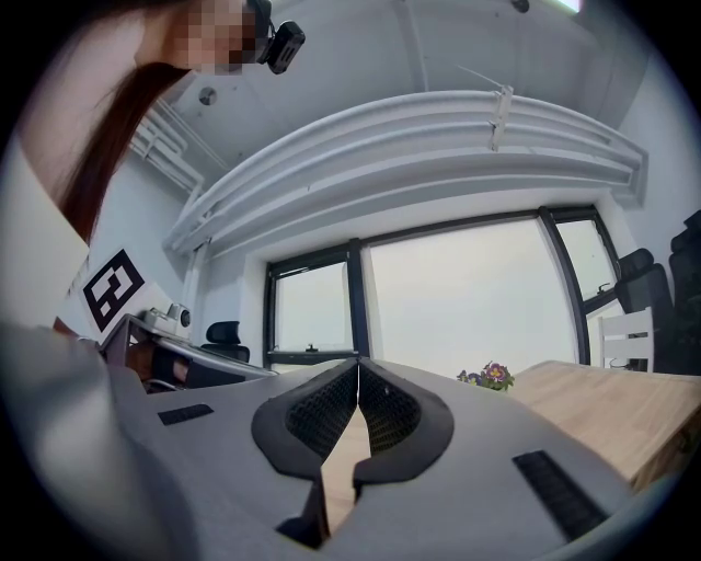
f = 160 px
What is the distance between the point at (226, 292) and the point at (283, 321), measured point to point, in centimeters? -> 60.5 cm
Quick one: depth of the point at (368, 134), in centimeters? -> 72.8 cm
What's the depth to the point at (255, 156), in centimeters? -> 73.8 cm
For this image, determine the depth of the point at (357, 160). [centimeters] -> 83.5 cm
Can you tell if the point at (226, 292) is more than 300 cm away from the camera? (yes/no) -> No
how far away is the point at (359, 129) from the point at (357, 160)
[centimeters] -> 17.3 cm
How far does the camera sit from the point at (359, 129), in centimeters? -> 69.5 cm
